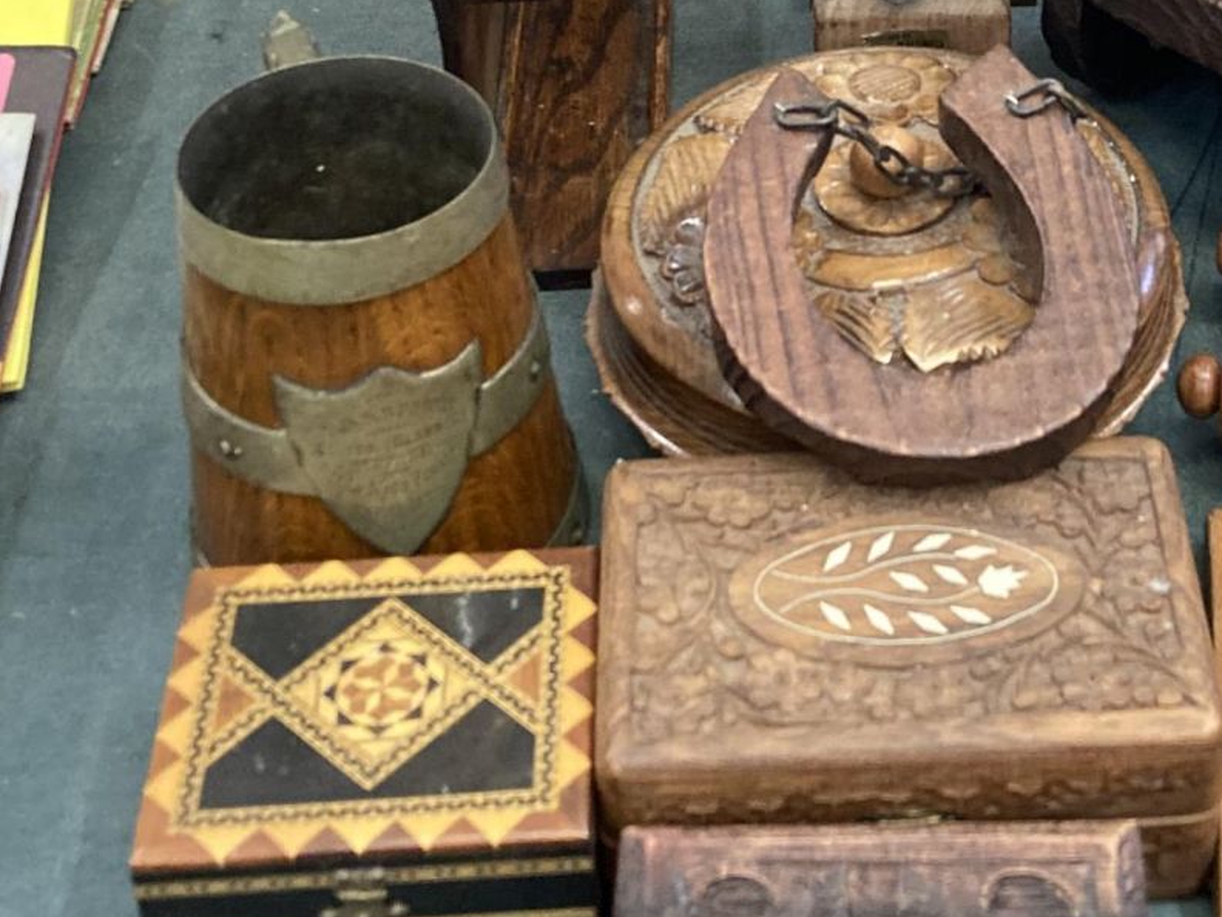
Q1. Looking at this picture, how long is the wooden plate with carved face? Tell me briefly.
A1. The maximum extent of the wooden plate with carved face is roughly 16.9 cm.

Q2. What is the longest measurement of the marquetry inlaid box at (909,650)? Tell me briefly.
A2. At its longest, the marquetry inlaid box at (909,650) measures roughly 16.2 cm.

